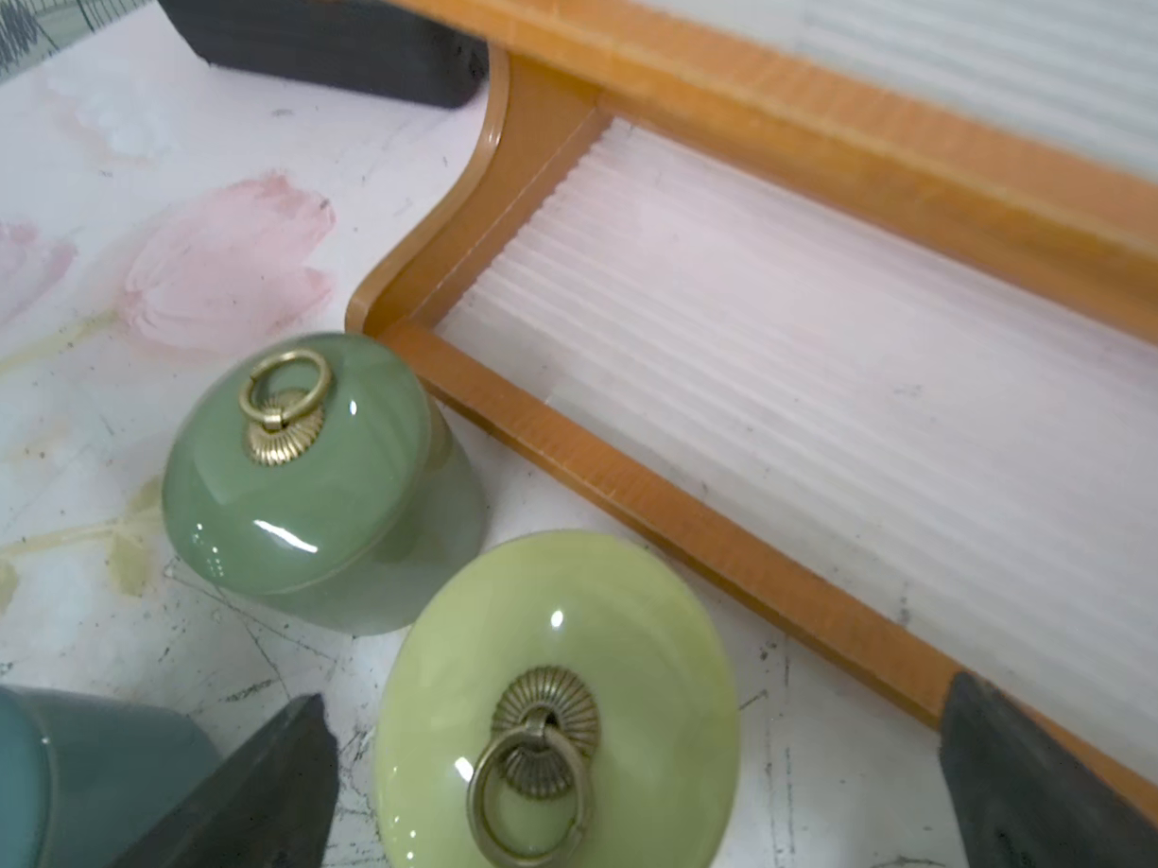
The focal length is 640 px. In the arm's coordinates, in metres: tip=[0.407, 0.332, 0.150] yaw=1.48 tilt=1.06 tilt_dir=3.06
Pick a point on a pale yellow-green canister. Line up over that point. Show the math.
Pale yellow-green canister: pixel (561, 713)
Where the gripper would land: (641, 750)
Gap right in the image: about -0.016 m
Gap up in the image: about 0.006 m
Image right, in the arm's axes = (cos(yaw), sin(yaw)) = (cos(1.48), sin(1.48)) = (0.091, 0.996)
Image up, in the arm's axes = (-sin(yaw), cos(yaw)) = (-0.996, 0.091)
Move = gap right * image right + gap up * image up = -0.016 * (0.091, 0.996) + 0.006 * (-0.996, 0.091) = (-0.007, -0.015) m
New position = tip + move = (0.407, 0.332) + (-0.007, -0.015) = (0.400, 0.317) m
Distance to move = sqrt((-0.007)^2 + (-0.015)^2) = 0.017 m
Lined up already (within 0.02 m)? 0.017 < 0.02, so yes
